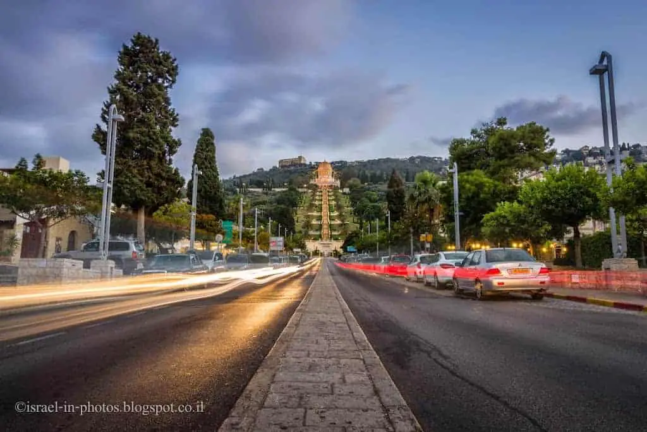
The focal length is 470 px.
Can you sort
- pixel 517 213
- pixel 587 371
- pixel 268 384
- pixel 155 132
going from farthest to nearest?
pixel 155 132
pixel 517 213
pixel 587 371
pixel 268 384

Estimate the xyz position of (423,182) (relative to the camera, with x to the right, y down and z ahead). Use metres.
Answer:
(12.98, -4.41, 61.91)

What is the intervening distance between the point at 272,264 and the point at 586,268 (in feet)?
100

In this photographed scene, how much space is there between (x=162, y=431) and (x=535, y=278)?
13.2 m

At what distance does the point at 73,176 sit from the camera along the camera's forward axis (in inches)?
1109

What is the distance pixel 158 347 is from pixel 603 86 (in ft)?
66.4

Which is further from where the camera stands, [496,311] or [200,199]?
[200,199]

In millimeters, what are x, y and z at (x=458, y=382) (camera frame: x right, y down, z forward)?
(1386, 1711, 4879)

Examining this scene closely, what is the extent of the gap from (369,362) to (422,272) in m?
19.9

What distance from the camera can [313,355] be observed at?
5973 mm

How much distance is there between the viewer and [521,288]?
1426 centimetres

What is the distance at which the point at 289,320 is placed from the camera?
9664 millimetres

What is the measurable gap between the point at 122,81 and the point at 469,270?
32.5 m

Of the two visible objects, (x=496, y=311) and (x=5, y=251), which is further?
(x=5, y=251)

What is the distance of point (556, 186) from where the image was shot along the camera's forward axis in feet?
79.7

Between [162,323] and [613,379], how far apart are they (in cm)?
774

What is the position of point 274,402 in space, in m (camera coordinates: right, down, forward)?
(-0.41, 1.55, 3.93)

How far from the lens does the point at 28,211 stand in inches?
1030

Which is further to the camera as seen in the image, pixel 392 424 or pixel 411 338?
pixel 411 338

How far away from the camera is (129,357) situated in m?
6.07

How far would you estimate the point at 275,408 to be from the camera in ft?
12.4

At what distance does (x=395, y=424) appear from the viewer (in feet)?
11.2

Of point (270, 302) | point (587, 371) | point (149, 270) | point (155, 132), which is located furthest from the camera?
point (155, 132)
